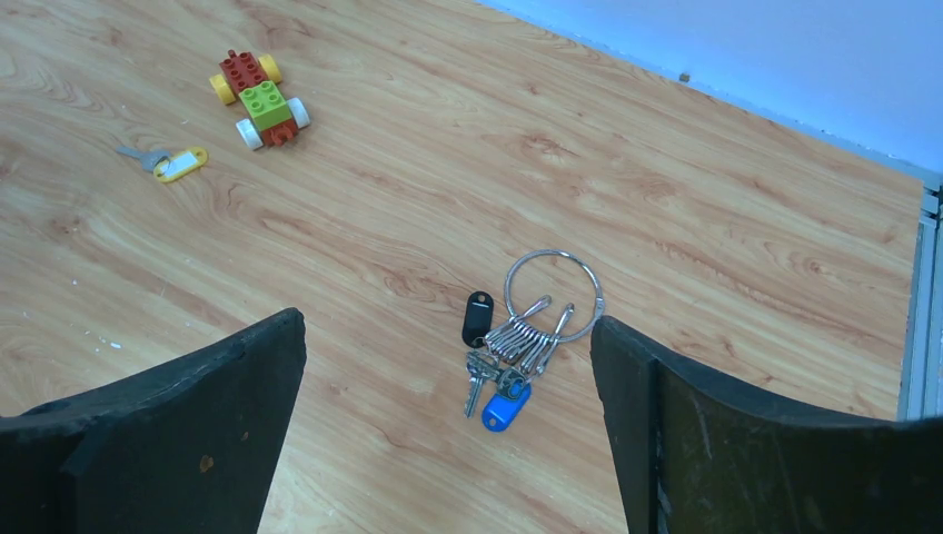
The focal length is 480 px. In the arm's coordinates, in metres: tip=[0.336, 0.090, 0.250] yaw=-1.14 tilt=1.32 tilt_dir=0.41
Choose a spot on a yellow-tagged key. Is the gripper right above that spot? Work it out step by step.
Yellow-tagged key: pixel (188, 160)
Going straight down, the gripper lands at: (438, 421)
Gap right in the image ≈ -0.237 m
Gap up in the image ≈ 0.225 m
Image right, in the arm's axes = (cos(yaw), sin(yaw)) = (cos(-1.14), sin(-1.14)) = (0.418, -0.909)
Image up, in the arm's axes = (-sin(yaw), cos(yaw)) = (0.909, 0.418)
Move = gap right · image right + gap up · image up = -0.237 · (0.418, -0.909) + 0.225 · (0.909, 0.418) = (0.105, 0.309) m
New position = tip + move = (0.336, 0.090) + (0.105, 0.309) = (0.441, 0.399) m
Length of the move = √(0.105² + 0.309²) = 0.326 m
Lined up (within 0.02 m)? 0.326 ≥ 0.02, so no
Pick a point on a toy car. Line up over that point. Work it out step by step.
Toy car: pixel (250, 77)
Going straight down, the gripper lands at: (438, 421)
Gap right in the image ≈ -0.186 m
Gap up in the image ≈ 0.302 m
Image right, in the arm's axes = (cos(yaw), sin(yaw)) = (cos(-1.14), sin(-1.14)) = (0.418, -0.909)
Image up, in the arm's axes = (-sin(yaw), cos(yaw)) = (0.909, 0.418)
Move = gap right · image right + gap up · image up = -0.186 · (0.418, -0.909) + 0.302 · (0.909, 0.418) = (0.197, 0.295) m
New position = tip + move = (0.336, 0.090) + (0.197, 0.295) = (0.533, 0.385) m
Length of the move = √(0.197² + 0.295²) = 0.355 m
Lined up before the move (within 0.02 m)? 0.355 ≥ 0.02, so no
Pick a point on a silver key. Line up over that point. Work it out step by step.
Silver key: pixel (148, 158)
Going straight down, the gripper lands at: (438, 421)
Gap right in the image ≈ -0.275 m
Gap up in the image ≈ 0.228 m
Image right, in the arm's axes = (cos(yaw), sin(yaw)) = (cos(-1.14), sin(-1.14)) = (0.418, -0.909)
Image up, in the arm's axes = (-sin(yaw), cos(yaw)) = (0.909, 0.418)
Move = gap right · image right + gap up · image up = -0.275 · (0.418, -0.909) + 0.228 · (0.909, 0.418) = (0.092, 0.345) m
New position = tip + move = (0.336, 0.090) + (0.092, 0.345) = (0.428, 0.435) m
Length of the move = √(0.092² + 0.345²) = 0.357 m
Lined up before the move (within 0.02 m)? 0.357 ≥ 0.02, so no
